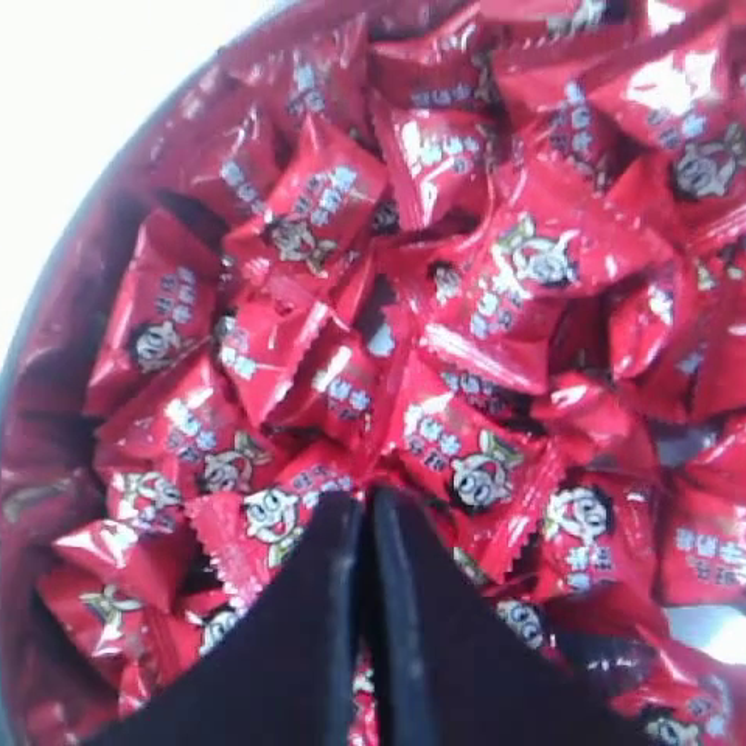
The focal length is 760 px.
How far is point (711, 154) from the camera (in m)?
0.148
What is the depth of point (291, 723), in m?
0.061
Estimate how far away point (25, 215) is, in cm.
21.0
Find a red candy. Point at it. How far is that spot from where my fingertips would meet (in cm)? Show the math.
Where the fingertips would meet: pixel (368, 543), depth ≈ 12.0 cm
Red candy: pixel (165, 302), depth ≈ 16.8 cm
Ahead = object depth − fingertip depth = 16.8 − 12.0 = 4.8 cm
Right of the fingertips ≈ -4.5 cm
Down from the fingertips ≈ -4.0 cm
Straight-line distance = √(ahead² + right² + down²) = √(4.8² + (-4.5)² + (-4.0)²) = 7.7 cm
